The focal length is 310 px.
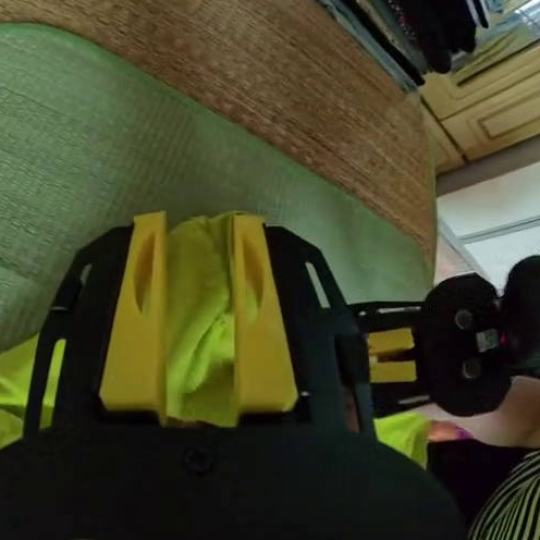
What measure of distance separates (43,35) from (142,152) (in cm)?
17.9

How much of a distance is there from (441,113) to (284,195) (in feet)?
4.624

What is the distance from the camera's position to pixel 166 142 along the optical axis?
0.276 meters

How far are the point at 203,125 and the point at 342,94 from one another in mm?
315

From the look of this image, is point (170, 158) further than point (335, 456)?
Yes

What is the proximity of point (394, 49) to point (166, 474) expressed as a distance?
84.3 cm

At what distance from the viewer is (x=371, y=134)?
52.1cm

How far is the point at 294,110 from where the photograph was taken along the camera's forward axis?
1.320ft

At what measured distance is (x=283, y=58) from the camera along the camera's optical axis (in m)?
0.409

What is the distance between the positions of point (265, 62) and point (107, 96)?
0.249 metres

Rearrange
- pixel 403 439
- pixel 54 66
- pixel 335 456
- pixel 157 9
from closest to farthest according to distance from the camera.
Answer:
pixel 335 456 < pixel 54 66 < pixel 157 9 < pixel 403 439

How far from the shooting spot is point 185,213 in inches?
11.09

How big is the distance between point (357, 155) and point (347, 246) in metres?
0.166

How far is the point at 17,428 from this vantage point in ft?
0.548

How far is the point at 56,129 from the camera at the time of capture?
0.207 metres

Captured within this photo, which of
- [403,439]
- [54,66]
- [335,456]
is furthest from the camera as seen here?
[403,439]

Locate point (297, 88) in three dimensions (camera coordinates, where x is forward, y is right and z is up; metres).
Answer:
(0.415, 0.053, 0.269)

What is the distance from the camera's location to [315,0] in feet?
1.707

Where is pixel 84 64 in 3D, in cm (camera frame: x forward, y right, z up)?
(22.4, -18.0, 20.7)

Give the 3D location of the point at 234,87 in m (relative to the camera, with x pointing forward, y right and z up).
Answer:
(0.341, -0.036, 0.228)

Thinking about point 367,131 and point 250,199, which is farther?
point 367,131

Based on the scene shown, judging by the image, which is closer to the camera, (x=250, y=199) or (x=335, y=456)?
(x=335, y=456)

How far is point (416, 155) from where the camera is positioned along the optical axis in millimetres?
625
